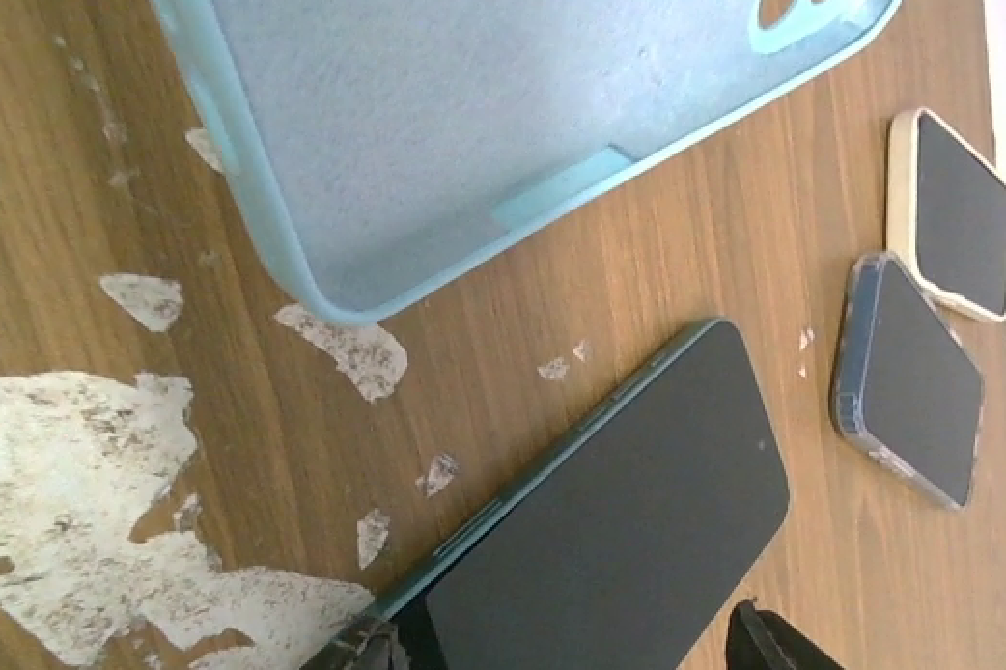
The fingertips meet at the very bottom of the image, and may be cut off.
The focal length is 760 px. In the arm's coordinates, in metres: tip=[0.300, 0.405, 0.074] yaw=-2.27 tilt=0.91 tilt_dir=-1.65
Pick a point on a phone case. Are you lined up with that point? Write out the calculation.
Phone case: at (902, 132)
Going straight down, the gripper lands at: (335, 583)
Offset right in the picture ≈ 0.250 m
Offset up in the picture ≈ 0.145 m
Picture right, in the arm's axes = (cos(yaw), sin(yaw)) = (cos(-2.27), sin(-2.27)) = (-0.644, -0.765)
Picture up, in the arm's axes = (-sin(yaw), cos(yaw)) = (0.765, -0.644)
Move = offset right × picture right + offset up × picture up = 0.250 × (-0.644, -0.765) + 0.145 × (0.765, -0.644) = (-0.050, -0.285) m
Target = tip + move = (0.300, 0.405) + (-0.050, -0.285) = (0.250, 0.120) m
Distance to move = √((-0.050)² + (-0.285)²) = 0.289 m
Lined up (within 0.02 m)? 0.289 ≥ 0.02, so no
